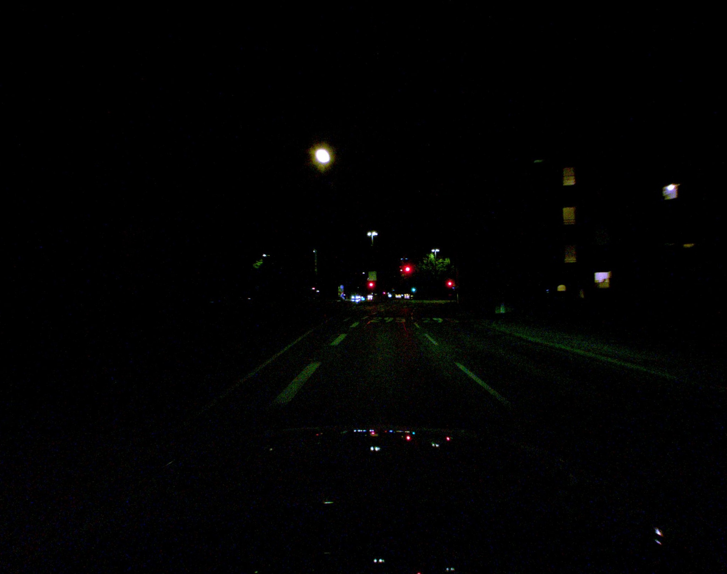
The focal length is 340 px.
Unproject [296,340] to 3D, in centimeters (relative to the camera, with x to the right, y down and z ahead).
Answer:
(-227, 180, 1160)

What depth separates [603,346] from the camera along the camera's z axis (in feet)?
29.2

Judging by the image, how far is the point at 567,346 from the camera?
9207 mm

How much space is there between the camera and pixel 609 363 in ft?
24.5

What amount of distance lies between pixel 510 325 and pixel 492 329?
885 millimetres

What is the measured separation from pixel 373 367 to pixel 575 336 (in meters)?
7.66

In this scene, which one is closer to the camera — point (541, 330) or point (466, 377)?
point (466, 377)

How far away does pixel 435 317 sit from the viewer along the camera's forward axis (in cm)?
2446

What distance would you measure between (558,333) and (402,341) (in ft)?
18.1

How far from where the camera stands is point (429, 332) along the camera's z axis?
14109 mm

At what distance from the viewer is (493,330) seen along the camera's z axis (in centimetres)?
1469

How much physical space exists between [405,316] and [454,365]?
18.1m

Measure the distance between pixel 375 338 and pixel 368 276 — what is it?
52.0 meters

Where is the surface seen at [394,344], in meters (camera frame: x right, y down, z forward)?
(0.95, 1.77, 10.69)

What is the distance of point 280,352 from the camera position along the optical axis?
9179mm

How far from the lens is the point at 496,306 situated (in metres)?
25.7

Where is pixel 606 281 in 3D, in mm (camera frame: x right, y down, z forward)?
(17422, -373, 24902)

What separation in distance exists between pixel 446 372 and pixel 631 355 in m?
4.38

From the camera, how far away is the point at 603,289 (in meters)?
24.6
